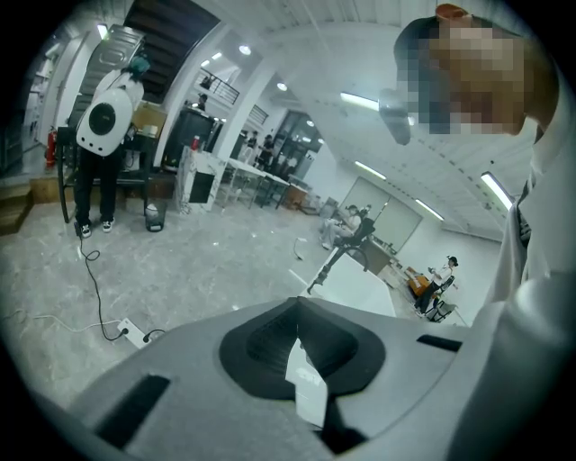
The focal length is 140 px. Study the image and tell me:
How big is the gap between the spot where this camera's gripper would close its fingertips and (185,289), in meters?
1.170

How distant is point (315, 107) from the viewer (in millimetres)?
2640

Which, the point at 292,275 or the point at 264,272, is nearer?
the point at 264,272

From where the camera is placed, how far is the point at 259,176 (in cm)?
262.9

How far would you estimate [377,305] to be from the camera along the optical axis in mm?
1113

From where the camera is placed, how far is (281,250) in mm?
2033

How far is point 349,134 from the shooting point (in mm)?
3131

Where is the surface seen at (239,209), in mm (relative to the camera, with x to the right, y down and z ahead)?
(-1022, -426, 2546)

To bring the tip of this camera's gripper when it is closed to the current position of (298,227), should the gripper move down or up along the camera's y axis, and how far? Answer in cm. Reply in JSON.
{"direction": "up", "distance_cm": 14.4}

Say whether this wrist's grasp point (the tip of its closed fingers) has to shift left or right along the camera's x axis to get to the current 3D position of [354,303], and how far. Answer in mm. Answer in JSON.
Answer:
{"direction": "right", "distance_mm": 697}

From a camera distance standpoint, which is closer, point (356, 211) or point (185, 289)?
point (185, 289)

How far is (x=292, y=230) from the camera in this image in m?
2.970

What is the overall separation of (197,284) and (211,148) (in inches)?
97.59

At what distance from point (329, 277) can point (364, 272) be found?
15.31 inches

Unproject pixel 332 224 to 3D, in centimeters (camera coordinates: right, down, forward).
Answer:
(90.7, -14.5, 298.7)

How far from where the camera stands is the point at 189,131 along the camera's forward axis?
4.923 ft

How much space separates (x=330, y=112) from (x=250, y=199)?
2.926m

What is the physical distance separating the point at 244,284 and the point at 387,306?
1336 mm

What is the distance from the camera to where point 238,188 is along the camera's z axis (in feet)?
8.657

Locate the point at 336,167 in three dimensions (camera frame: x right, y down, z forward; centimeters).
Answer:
(179.3, -262.0, 512.1)

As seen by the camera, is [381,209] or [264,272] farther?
[381,209]

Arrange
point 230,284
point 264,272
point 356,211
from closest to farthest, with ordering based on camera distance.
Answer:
point 230,284 → point 264,272 → point 356,211

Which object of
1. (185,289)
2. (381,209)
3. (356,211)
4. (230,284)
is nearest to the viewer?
(185,289)

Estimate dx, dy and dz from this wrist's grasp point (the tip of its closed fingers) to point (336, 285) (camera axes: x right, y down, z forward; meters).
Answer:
(0.497, 0.577, 1.354)

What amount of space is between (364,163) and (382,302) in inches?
187.99

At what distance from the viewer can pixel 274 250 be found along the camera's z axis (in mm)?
1945

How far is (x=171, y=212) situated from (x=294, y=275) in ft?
6.002
